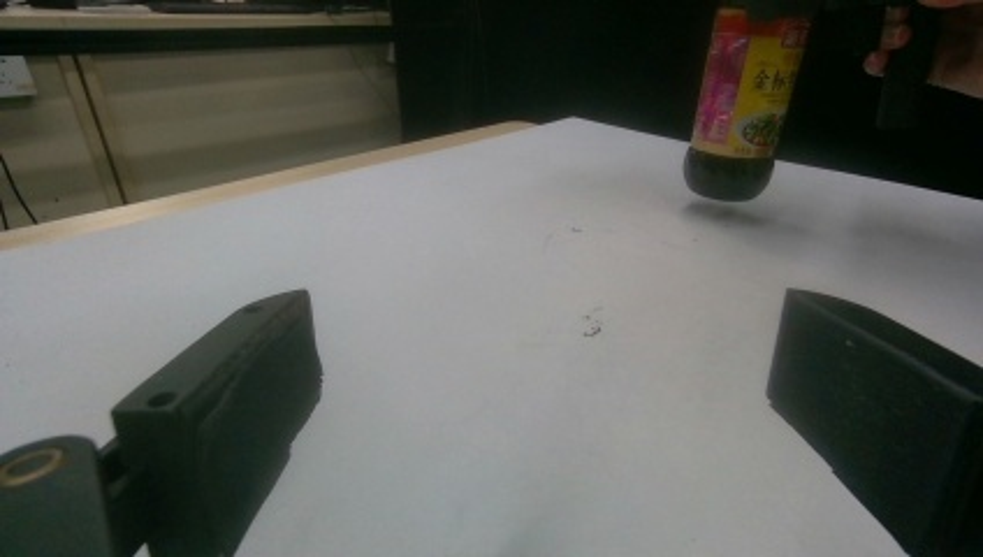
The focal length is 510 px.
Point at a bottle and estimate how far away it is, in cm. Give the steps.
Location: (759, 29)
Edges: (702, 87), (786, 105)
Apparent size = sqrt((786 - 702)^2 + (105 - 87)^2) = 86 px
Real size: about 5.7 cm
Distance from the camera = focal length * real size / apparent size = 510 * 5.7 / 86 = 33.8 cm
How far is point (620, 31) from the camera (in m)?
0.935
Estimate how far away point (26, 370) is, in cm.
22.5
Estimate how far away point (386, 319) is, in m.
0.270
